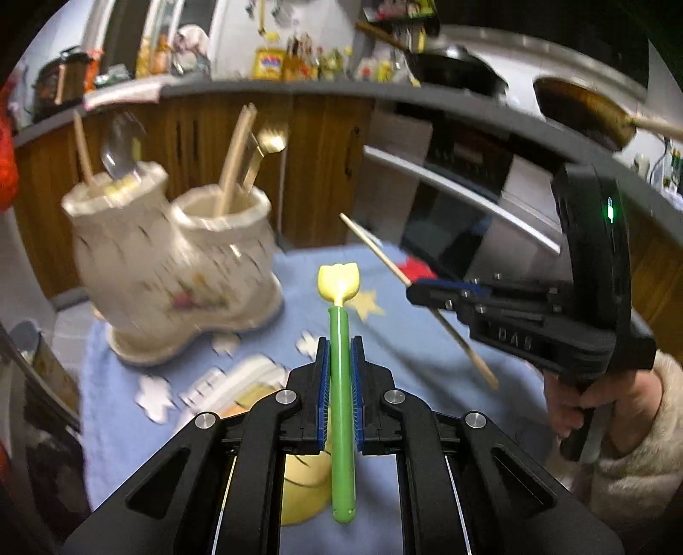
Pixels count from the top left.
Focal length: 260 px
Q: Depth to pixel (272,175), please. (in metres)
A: Approx. 1.041 metres
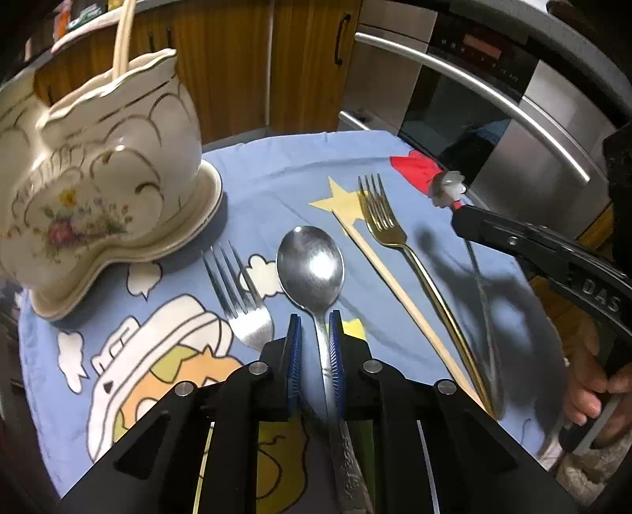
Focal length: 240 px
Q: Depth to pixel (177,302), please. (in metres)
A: Approx. 0.129 metres
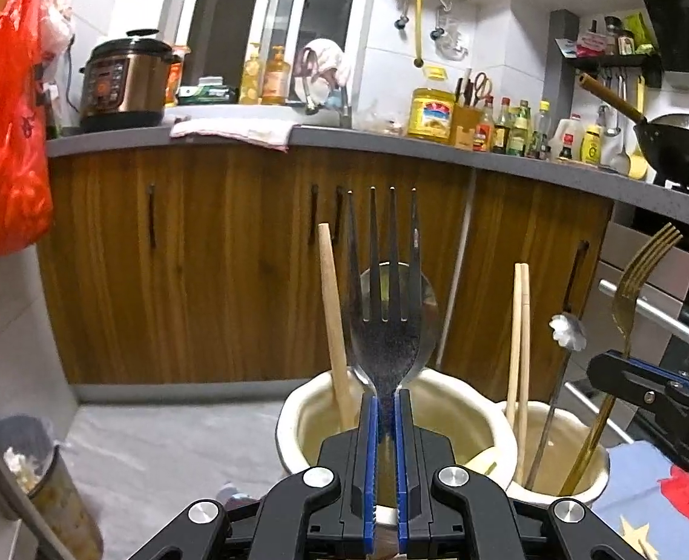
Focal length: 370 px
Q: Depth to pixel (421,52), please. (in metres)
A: Approx. 1.329 metres
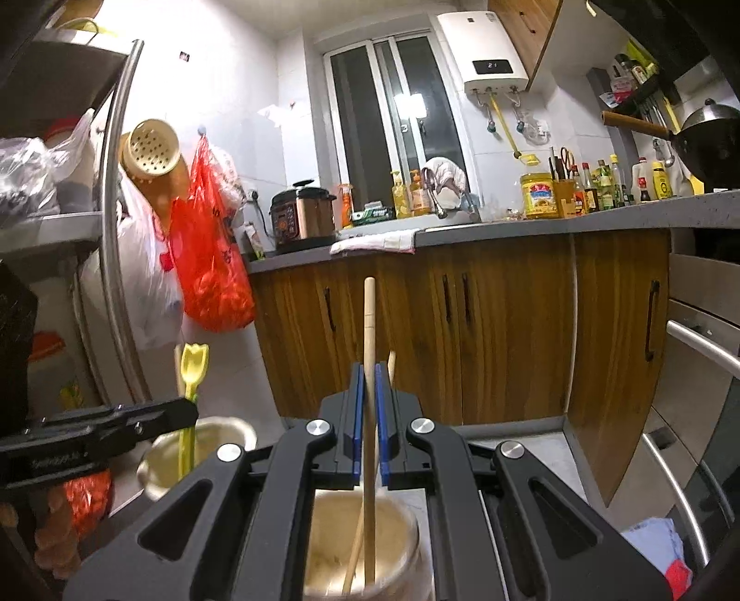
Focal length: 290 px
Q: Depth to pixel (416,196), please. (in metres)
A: Approx. 1.421 metres
